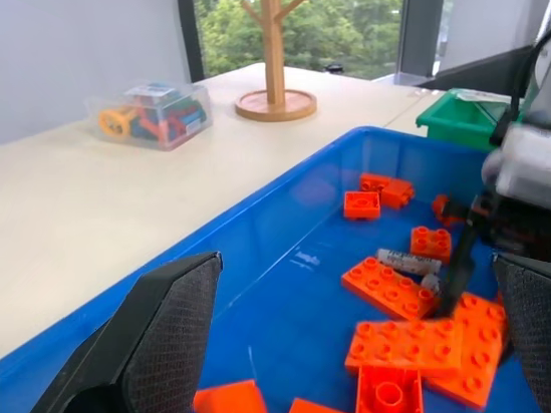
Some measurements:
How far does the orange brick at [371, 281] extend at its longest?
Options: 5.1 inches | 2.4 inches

2.4 inches

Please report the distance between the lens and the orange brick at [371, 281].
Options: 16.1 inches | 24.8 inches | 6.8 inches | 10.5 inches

10.5 inches

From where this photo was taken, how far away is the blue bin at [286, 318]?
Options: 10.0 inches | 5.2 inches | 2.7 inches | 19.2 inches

10.0 inches

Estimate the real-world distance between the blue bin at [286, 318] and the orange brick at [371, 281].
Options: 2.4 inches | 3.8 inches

2.4 inches

